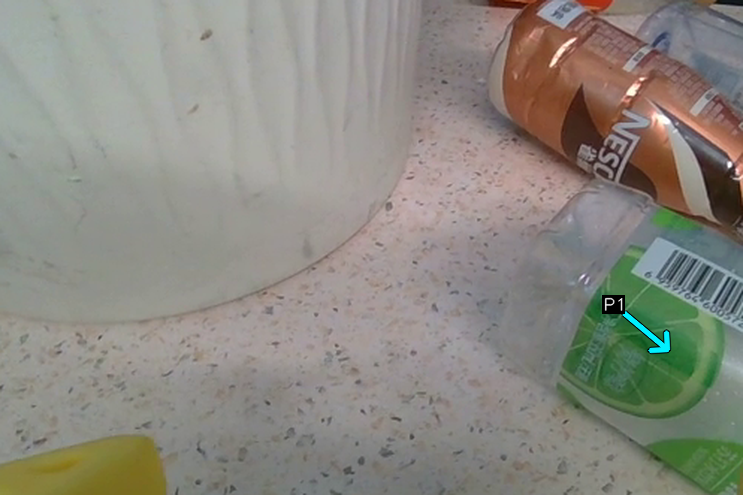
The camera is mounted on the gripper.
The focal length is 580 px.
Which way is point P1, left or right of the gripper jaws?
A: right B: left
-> A
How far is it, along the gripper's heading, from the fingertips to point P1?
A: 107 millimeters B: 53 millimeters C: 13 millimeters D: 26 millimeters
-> B
